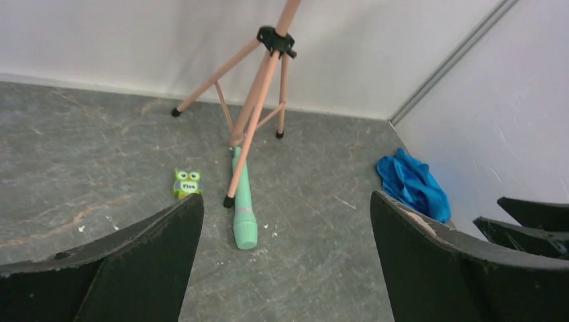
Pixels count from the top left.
Operator: The gripper needs to line up with the pale green tube at (245, 221); what side-to-side move does that take in cm? Reply in plain English.
Robot: 7.7cm left to line up with the pale green tube at (245, 221).
Operator: What is the projected distance from the fingertips to the pale green tube at (245, 221) along the approach direction in cm? Reply in plain English.
Robot: Approx. 17.6cm.
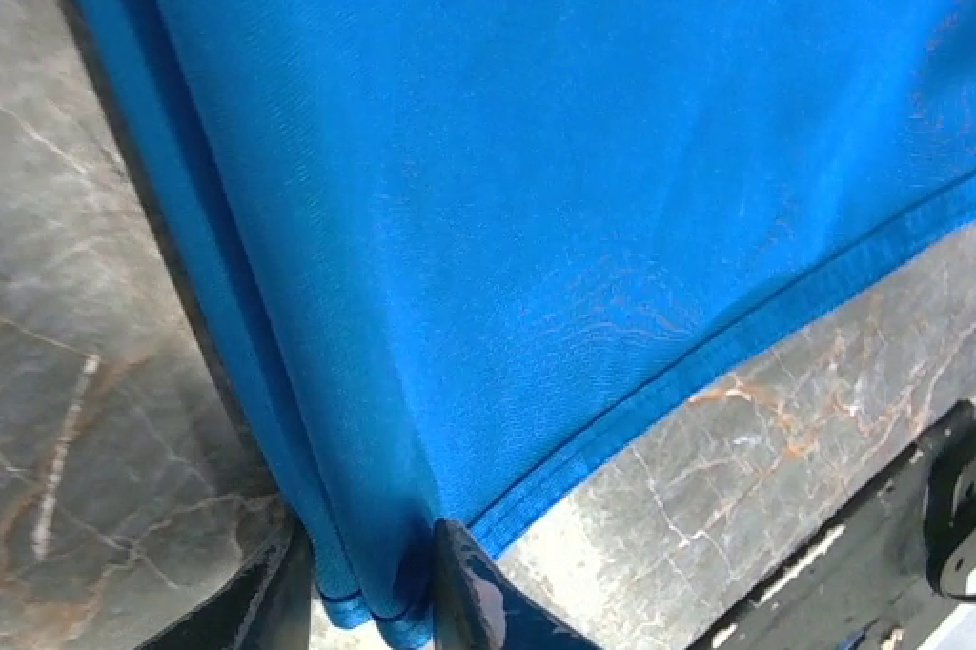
Operator: The gripper needs to line up with the cloth at (528, 187); what side-to-side move does that take in cm? Reply in plain English.
Robot: 3.0cm right to line up with the cloth at (528, 187).
Operator: What is the projected distance from the fingertips to the cloth at (528, 187) along the approach direction in cm? Reply in plain English.
Robot: Approx. 5.1cm.
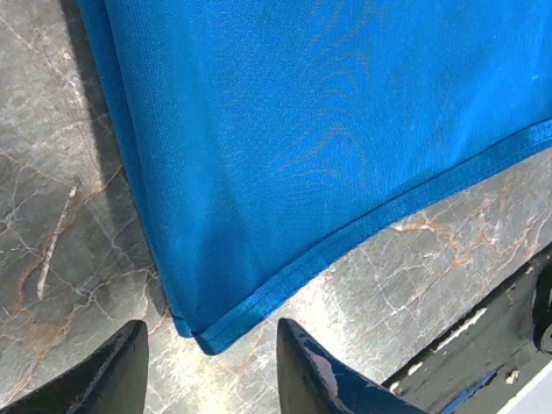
Operator: The gripper needs to line up with the cloth at (319, 105); what side-to-side move does that take in cm? Reply in plain English.
Robot: 3.6cm right to line up with the cloth at (319, 105).
Operator: What is the projected distance from the fingertips to the cloth at (319, 105) along the approach direction in cm? Reply in plain English.
Robot: Approx. 6.6cm.
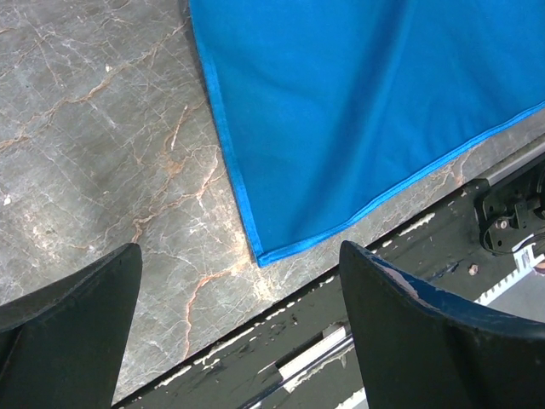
Operator: The gripper needs to line up with the cloth at (361, 87); what side-to-side move does that take in cm? Reply in plain English.
Robot: 10.3cm right to line up with the cloth at (361, 87).
Operator: What is the projected distance from the fingertips to the cloth at (361, 87) along the approach direction in cm? Reply in plain English.
Robot: Approx. 19.3cm.
